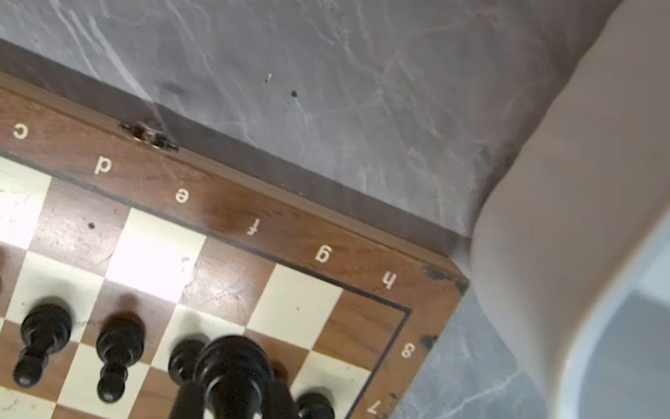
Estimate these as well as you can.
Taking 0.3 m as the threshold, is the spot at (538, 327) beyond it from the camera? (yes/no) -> No.
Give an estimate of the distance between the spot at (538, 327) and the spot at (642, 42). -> 0.081 m.
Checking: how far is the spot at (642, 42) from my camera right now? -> 0.150 m.
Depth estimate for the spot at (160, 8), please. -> 0.129 m.
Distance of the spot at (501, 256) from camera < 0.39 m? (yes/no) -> Yes.
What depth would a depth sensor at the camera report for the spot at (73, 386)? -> 0.156 m.
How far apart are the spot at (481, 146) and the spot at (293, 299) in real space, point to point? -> 0.084 m.
